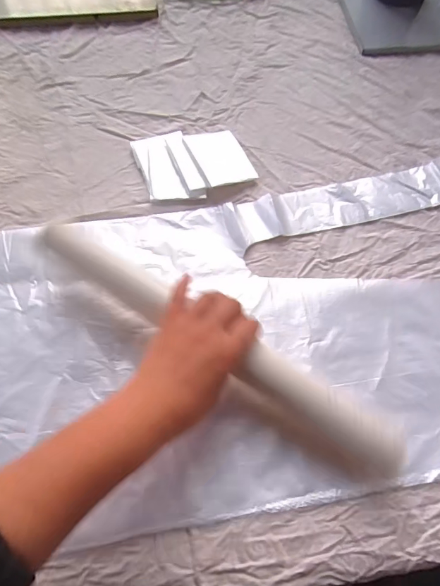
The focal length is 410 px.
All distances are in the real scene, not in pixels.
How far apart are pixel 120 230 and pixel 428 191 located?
359 mm

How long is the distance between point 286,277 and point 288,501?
209 millimetres

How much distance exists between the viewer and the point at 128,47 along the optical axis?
57.6cm

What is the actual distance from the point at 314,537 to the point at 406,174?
0.406 meters

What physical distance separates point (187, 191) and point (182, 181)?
0.54 inches

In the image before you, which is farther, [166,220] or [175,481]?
[166,220]

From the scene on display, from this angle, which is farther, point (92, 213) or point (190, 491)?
point (92, 213)

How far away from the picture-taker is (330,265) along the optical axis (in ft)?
1.425

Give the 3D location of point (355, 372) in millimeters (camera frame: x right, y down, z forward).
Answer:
(128, 76, 383)

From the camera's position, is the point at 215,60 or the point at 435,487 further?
the point at 215,60

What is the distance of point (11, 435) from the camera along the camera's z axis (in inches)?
13.61

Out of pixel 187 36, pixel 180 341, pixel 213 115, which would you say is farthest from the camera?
pixel 187 36

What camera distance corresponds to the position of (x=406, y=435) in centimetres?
35.7

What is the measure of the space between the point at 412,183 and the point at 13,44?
0.567 m

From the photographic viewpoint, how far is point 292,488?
338 millimetres

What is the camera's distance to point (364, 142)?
51.3 centimetres

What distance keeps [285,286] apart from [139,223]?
0.174 m

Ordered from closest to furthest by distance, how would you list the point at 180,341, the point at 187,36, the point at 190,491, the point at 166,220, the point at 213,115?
the point at 180,341 < the point at 190,491 < the point at 166,220 < the point at 213,115 < the point at 187,36

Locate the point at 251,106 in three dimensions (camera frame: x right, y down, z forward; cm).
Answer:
(4.1, -24.6, 53.4)

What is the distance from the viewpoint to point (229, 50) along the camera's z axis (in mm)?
577

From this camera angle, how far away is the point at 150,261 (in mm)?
427

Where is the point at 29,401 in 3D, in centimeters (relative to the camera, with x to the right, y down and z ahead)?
(-16.8, 9.7, 36.0)

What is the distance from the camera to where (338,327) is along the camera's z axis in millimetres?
402
